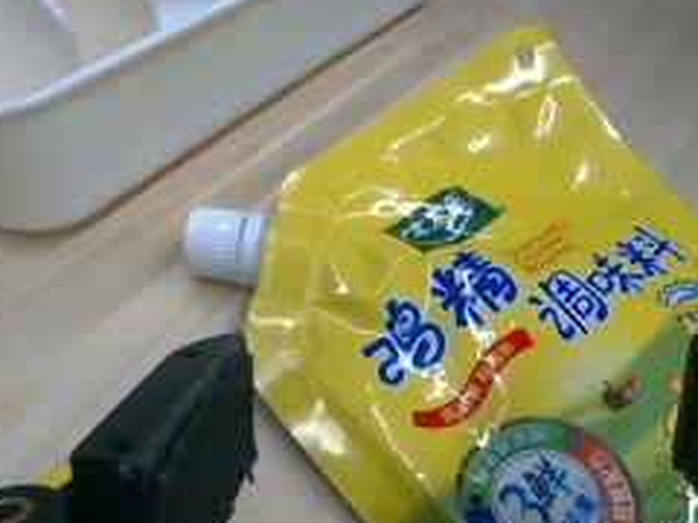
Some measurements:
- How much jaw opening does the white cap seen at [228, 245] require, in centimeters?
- 2.1 centimeters
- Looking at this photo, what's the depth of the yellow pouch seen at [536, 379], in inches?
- 6.4 inches
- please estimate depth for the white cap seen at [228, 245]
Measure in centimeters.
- 17.2 centimeters
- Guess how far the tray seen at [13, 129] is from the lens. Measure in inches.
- 5.7 inches
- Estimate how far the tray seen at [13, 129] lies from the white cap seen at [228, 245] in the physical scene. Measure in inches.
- 2.2 inches
